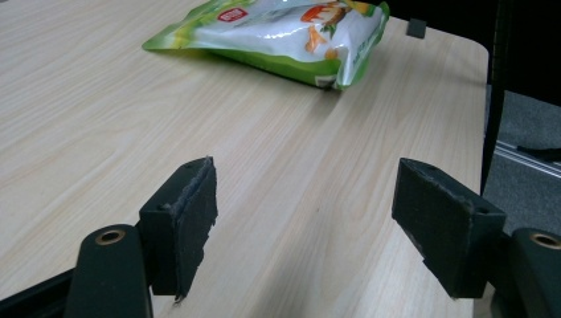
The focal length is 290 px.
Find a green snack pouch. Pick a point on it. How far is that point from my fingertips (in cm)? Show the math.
Where the fingertips would meet: at (305, 178), depth ≈ 11.4 cm
Green snack pouch: at (278, 32), depth ≈ 22.9 cm
Ahead = object depth - fingertip depth = 22.9 - 11.4 = 11.5 cm
Right of the fingertips ≈ -1.1 cm
Down from the fingertips ≈ -10.9 cm
Distance = sqrt(ahead^2 + right^2 + down^2) = sqrt(11.5^2 + (-1.1)^2 + (-10.9)^2) = 15.9 cm
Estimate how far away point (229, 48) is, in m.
0.24
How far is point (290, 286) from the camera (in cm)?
14.8
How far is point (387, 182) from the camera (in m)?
0.20
